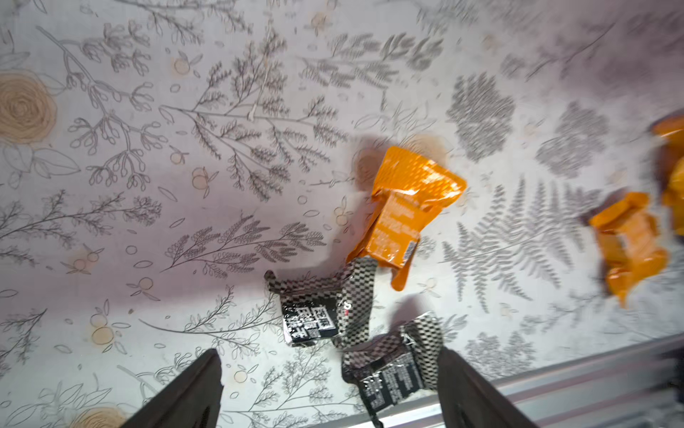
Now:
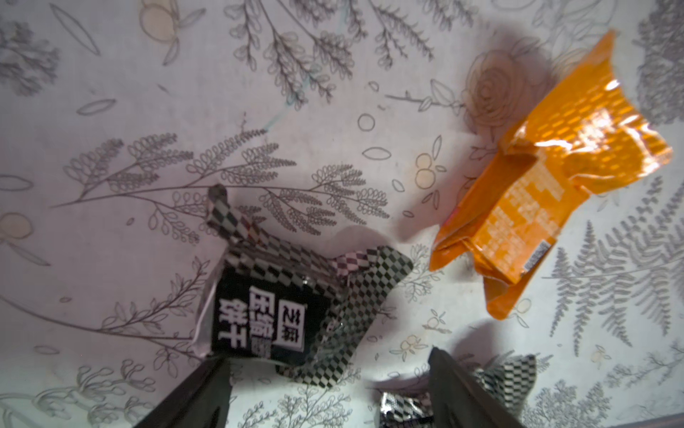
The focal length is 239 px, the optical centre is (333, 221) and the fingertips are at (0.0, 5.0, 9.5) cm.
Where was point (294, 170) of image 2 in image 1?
[270, 231]
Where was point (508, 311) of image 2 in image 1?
[404, 286]
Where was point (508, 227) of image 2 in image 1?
[386, 238]
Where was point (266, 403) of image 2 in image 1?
[276, 367]
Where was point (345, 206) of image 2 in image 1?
[300, 243]
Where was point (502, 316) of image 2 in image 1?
[403, 290]
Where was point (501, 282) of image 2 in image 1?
[394, 269]
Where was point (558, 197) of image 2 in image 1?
[411, 216]
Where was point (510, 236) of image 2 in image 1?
[389, 242]
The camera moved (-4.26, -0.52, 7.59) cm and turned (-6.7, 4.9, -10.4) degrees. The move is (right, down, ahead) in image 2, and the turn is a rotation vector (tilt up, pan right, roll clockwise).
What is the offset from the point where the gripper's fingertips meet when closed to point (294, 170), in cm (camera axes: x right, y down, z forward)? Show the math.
Match in image 1: (270, 231)
Lens distortion: small
Without the rotation = (270, 231) rotated by (6.7, -4.9, 10.4) degrees = (249, 189)
Parallax in x = 249 - 294 = -45 px
Pixels from centre = 249 - 333 = -84 px
Depth = (focal length * move right - pixels from centre * move ahead) / parallax = (239 * (-4.26) - (-84) * 7.59) / (-45) = (-1018.14 - (-637.56)) / (-45) = -380.58 / (-45) = 8.5 cm
Right of the camera = (x - centre x) * depth / focal length = (294 - 333) * 8.5 / 239 = -1.4 cm
Down from the camera = (y - centre y) * depth / focal length = (170 - 221) * 8.5 / 239 = -1.8 cm
From the fingertips = (right, down, depth) - fingertips = (-1.4, -1.8, 8.5) - (0.0, 5.0, 9.5) = (-1.4, -6.8, -1.0) cm
Would closing now pinch that exact spot? no
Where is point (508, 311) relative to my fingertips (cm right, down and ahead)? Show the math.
Match in image 1: (404, 286)
Lens distortion: small
Without the rotation = (404, 286) rotated by (6.7, -4.9, 10.4) degrees = (371, 265)
Parallax in x = 371 - 508 = -137 px
Pixels from centre = 371 - 333 = 38 px
Depth = (focal length * move right - pixels from centre * move ahead) / parallax = (239 * (-4.26) - 38 * 7.59) / (-137) = (-1018.14 - 288.42) / (-137) = -1306.56 / (-137) = 9.5 cm
Right of the camera ≈ 7.0 cm
Down from the camera ≈ 3.3 cm
From the fingertips = (right, down, depth) - fingertips = (7.0, 3.3, 9.5) - (0.0, 5.0, 9.5) = (7.0, -1.7, 0.0) cm
Would closing now pinch that exact spot? no
